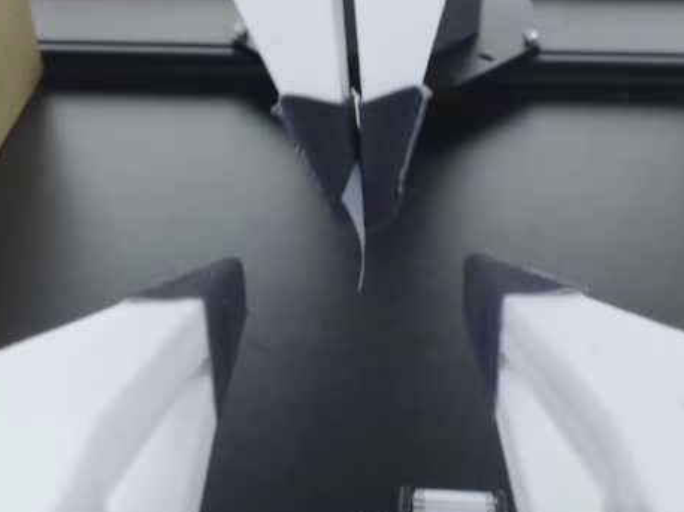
### depth from camera for pixel x=538, y=230
(A) 0.49 metres (B) 0.95 metres (C) 1.85 metres
(A) 0.49 metres

### From pixel x=209, y=69, how far is pixel x=539, y=209?
(A) 0.24 metres (B) 0.42 metres (C) 0.14 metres (D) 0.08 metres
(A) 0.24 metres

### Which sits further from the lens, pixel x=677, y=96 or pixel x=29, y=266?
(A) pixel x=29, y=266 (B) pixel x=677, y=96
(B) pixel x=677, y=96

### Estimate the camera's range to pixel x=566, y=79.
(A) 1.22 metres (B) 0.60 metres (C) 2.45 metres
(B) 0.60 metres

### How far does pixel x=209, y=69 lie from the point of view of this shot?
(A) 0.61 metres (B) 0.30 metres
(A) 0.61 metres

